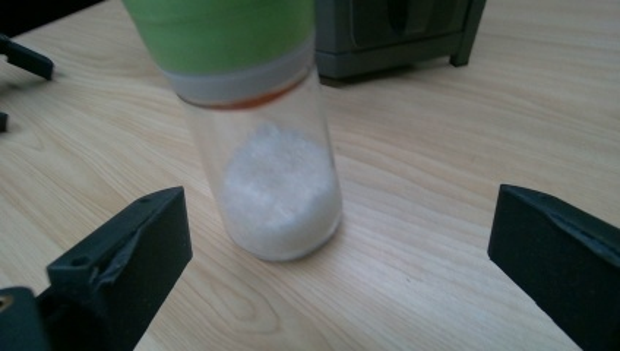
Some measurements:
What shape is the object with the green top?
It is roughly cylindrical.
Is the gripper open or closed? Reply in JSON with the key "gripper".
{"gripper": "open"}
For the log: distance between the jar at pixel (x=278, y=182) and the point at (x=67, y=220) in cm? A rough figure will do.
16 cm.
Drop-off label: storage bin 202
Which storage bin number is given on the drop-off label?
The label gives storage bin 202.
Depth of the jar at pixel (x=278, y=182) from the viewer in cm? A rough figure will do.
13 cm.
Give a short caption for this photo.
Jar of white grains on a tabletop
